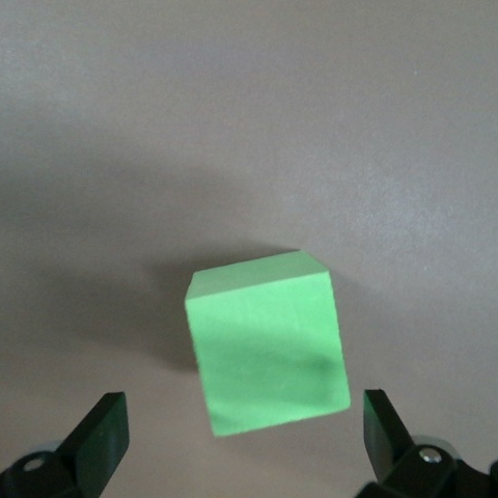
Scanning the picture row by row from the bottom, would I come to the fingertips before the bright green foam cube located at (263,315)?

Yes.

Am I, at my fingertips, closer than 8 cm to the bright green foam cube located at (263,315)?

Yes.

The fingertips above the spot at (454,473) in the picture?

Yes.

